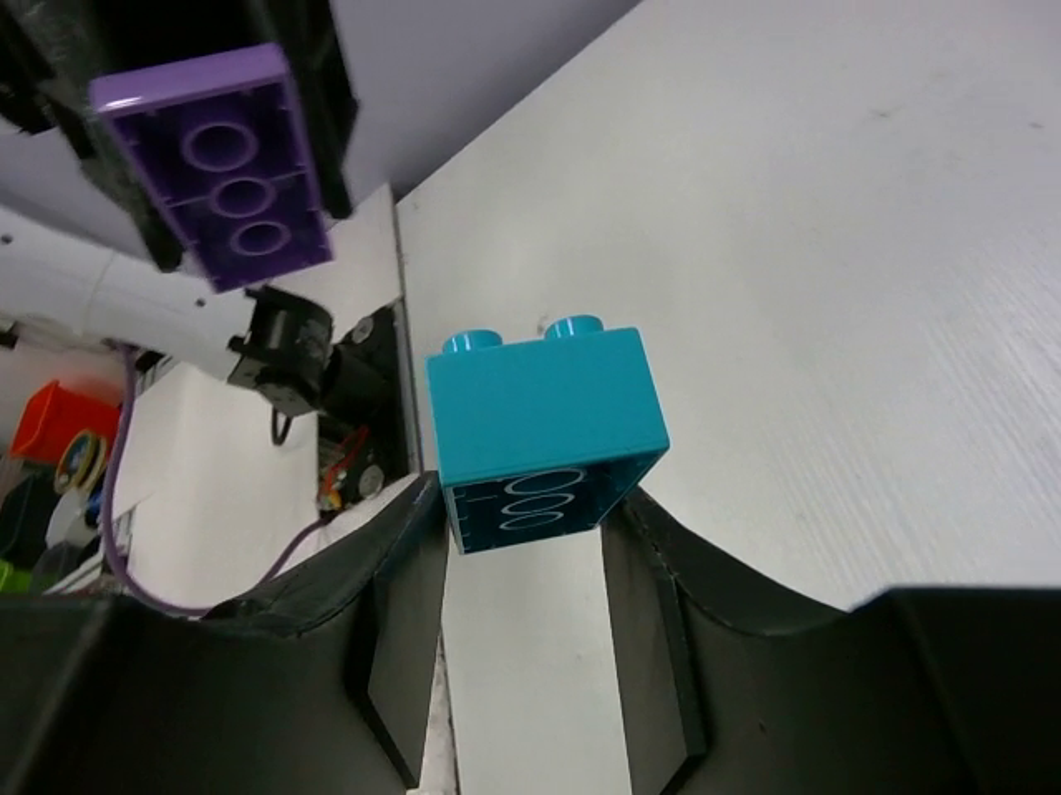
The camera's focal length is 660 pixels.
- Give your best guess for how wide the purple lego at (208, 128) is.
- It's about 3.1 centimeters across.
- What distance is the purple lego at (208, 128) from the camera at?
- That's 11.6 centimeters.
